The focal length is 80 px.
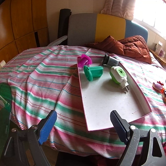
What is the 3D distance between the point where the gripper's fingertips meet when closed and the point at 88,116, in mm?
62

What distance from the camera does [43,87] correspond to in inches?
9.75

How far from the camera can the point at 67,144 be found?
13.2 cm

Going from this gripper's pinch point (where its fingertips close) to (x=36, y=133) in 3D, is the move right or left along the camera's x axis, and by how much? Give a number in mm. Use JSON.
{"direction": "left", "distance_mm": 49}

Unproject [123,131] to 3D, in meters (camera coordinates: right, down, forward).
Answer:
(0.044, 0.050, 0.063)

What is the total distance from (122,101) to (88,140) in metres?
0.142

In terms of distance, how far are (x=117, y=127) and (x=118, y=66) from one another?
21.3 cm

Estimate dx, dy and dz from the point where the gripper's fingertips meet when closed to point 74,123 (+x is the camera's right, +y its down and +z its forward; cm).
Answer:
(-1.9, 4.9, 3.7)

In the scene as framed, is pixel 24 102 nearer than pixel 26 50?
Yes

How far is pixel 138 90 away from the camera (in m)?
0.212

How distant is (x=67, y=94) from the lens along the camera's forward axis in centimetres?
22.3

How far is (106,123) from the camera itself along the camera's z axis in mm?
163

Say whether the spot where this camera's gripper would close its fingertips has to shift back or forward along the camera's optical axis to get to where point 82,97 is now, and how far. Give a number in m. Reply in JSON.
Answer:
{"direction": "forward", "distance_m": 0.058}

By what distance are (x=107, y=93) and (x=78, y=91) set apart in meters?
0.086

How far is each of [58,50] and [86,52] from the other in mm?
190

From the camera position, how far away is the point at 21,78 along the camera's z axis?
0.955ft

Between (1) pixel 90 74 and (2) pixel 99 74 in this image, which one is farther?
(2) pixel 99 74

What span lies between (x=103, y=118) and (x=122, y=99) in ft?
0.281

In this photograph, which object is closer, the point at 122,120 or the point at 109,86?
the point at 122,120

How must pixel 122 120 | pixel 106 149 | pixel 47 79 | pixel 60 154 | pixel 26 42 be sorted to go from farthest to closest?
pixel 26 42 > pixel 47 79 > pixel 60 154 > pixel 106 149 > pixel 122 120

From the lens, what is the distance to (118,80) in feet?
0.757

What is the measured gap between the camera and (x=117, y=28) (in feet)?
2.458

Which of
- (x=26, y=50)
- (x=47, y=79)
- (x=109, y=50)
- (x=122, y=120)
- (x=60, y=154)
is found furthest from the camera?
(x=26, y=50)

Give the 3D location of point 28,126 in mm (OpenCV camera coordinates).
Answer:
(-148, 111, 147)

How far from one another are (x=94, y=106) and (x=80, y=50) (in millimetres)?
379

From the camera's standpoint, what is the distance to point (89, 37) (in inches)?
35.63

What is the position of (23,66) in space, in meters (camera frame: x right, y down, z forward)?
(-0.356, -0.110, 0.360)
